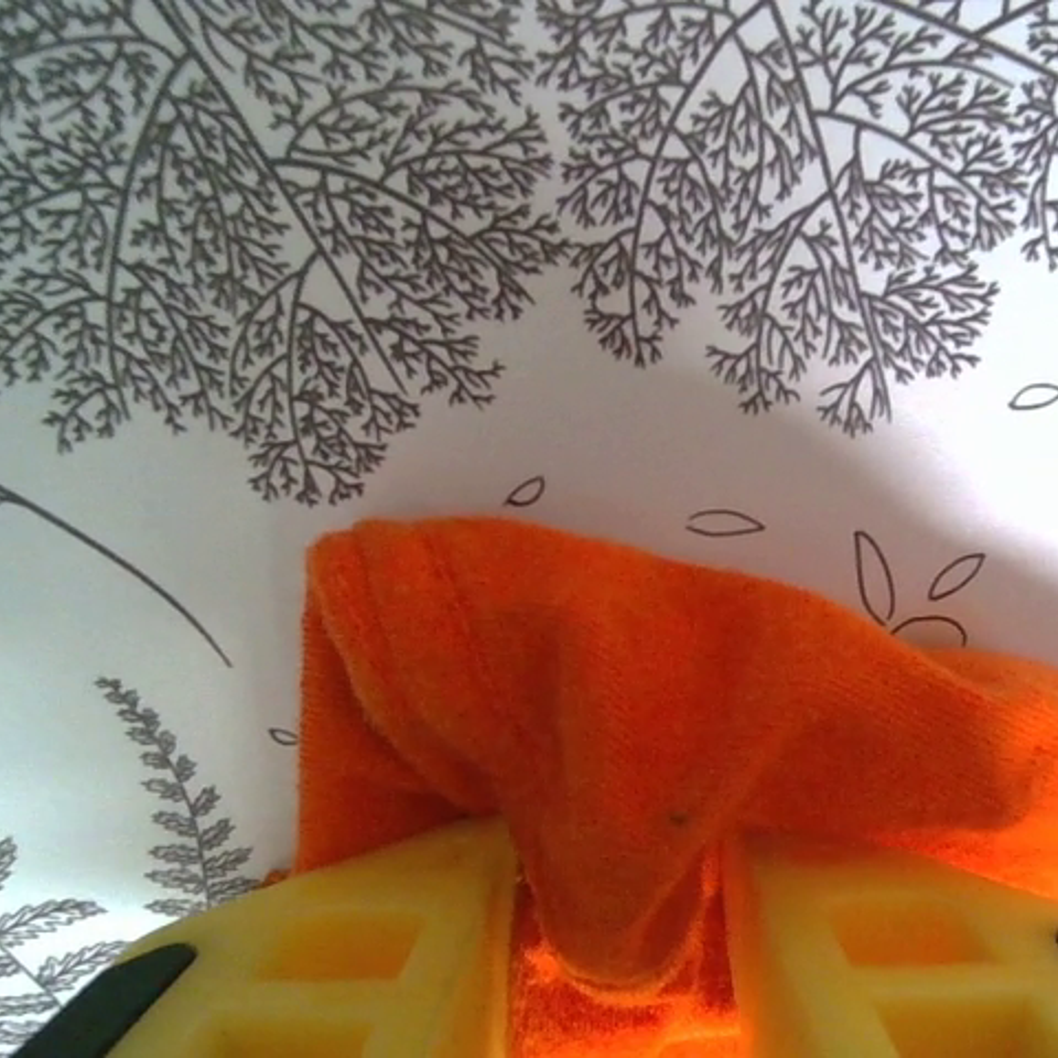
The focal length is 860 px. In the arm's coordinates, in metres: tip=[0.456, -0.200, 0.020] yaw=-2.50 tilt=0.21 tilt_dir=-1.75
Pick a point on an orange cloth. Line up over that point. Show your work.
Orange cloth: pixel (611, 695)
Where the gripper would land: (623, 844)
Gap right in the image ≈ -0.003 m
Gap up in the image ≈ 0.023 m
Image right, in the arm's axes = (cos(yaw), sin(yaw)) = (cos(-2.50), sin(-2.50)) = (-0.801, -0.598)
Image up, in the arm's axes = (-sin(yaw), cos(yaw)) = (0.598, -0.801)
Move = gap right × image right + gap up × image up = -0.003 × (-0.801, -0.598) + 0.023 × (0.598, -0.801) = (0.016, -0.017) m
New position = tip + move = (0.456, -0.200) + (0.016, -0.017) = (0.472, -0.217) m
Length of the move = √(0.016² + (-0.017)²) = 0.023 m
Lined up to begin with (within 0.02 m)? 0.023 ≥ 0.02, so no
